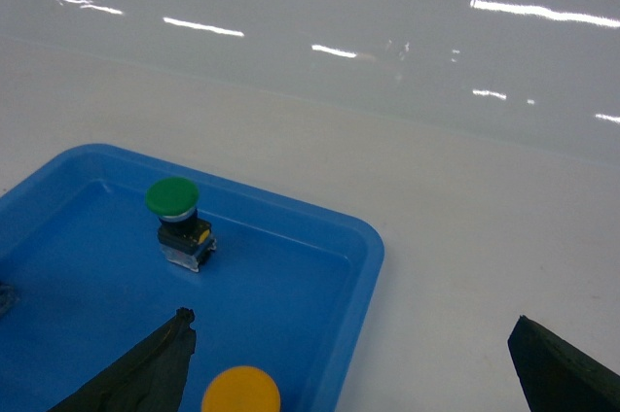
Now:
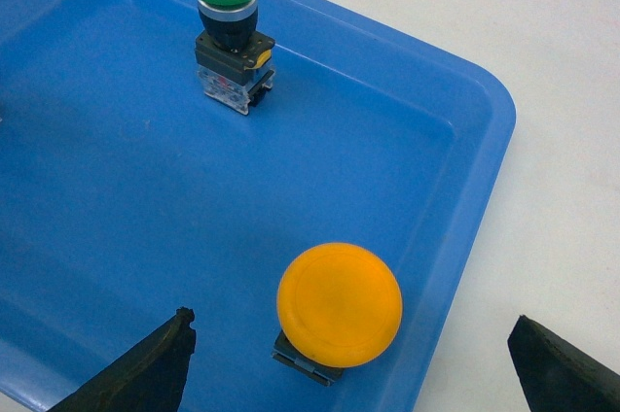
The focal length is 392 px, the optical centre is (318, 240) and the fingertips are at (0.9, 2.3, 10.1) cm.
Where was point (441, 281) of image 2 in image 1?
[331, 379]
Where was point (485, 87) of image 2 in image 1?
[361, 232]
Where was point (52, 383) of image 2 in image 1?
out of view
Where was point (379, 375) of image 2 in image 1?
out of view
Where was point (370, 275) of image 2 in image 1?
[257, 384]
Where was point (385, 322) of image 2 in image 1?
out of view
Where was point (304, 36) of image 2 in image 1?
[237, 210]
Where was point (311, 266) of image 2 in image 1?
[221, 384]
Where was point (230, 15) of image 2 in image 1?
[177, 218]
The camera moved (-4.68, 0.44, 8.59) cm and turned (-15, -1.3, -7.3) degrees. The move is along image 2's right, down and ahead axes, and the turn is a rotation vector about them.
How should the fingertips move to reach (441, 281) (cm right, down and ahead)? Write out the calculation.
Same point in image 1: (331, 379)
Lens distortion: small
Without the rotation = (331, 379) rotated by (15, 1.3, 7.3) degrees = (328, 272)
Disparity in x = 328 - 441 = -113 px
Pixels from centre = 328 - 318 = 10 px
Depth = (focal length * move right - pixels from centre * move ahead) / disparity = (392 * (-4.68) - 10 * 8.59) / (-113) = (-1834.56 - 85.9) / (-113) = -1920.46 / (-113) = 17.0 cm
Right of the camera = (x - centre x) * depth / focal length = (441 - 318) * 17.0 / 392 = 5.3 cm
Down from the camera = (y - centre y) * depth / focal length = (281 - 240) * 17.0 / 392 = 1.8 cm
From the fingertips = (right, down, depth) - fingertips = (5.3, 1.8, 17.0) - (0.9, 2.3, 10.1) = (4.4, -0.5, 6.9) cm
Between the fingers? no
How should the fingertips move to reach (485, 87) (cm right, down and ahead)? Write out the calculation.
Same point in image 1: (361, 232)
Lens distortion: small
Without the rotation = (361, 232) rotated by (15, 1.3, 7.3) degrees = (379, 133)
Disparity in x = 379 - 485 = -106 px
Pixels from centre = 379 - 318 = 61 px
Depth = (focal length * move right - pixels from centre * move ahead) / disparity = (392 * (-4.68) - 61 * 8.59) / (-106) = (-1834.56 - 523.99) / (-106) = -2358.55 / (-106) = 22.3 cm
Right of the camera = (x - centre x) * depth / focal length = (485 - 318) * 22.3 / 392 = 9.5 cm
Down from the camera = (y - centre y) * depth / focal length = (87 - 240) * 22.3 / 392 = -8.7 cm
From the fingertips = (right, down, depth) - fingertips = (9.5, -8.7, 22.3) - (0.9, 2.3, 10.1) = (8.6, -11.0, 12.2) cm
Between the fingers? no
